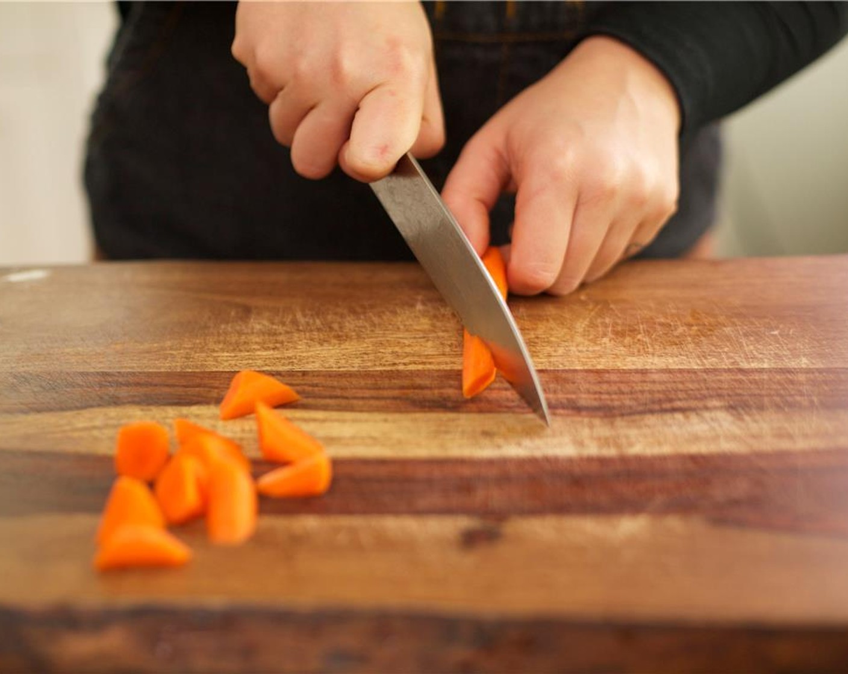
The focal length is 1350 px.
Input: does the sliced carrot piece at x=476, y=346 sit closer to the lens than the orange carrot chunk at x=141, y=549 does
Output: no
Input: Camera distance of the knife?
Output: 70.9 cm
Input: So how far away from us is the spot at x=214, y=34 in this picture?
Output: 90.1 cm
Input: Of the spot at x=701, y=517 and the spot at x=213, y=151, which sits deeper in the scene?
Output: the spot at x=213, y=151
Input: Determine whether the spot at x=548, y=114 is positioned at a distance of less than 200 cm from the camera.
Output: yes
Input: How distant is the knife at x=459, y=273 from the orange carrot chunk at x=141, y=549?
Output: 24.0 cm
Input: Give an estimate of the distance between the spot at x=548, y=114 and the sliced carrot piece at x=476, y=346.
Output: 15.7 cm
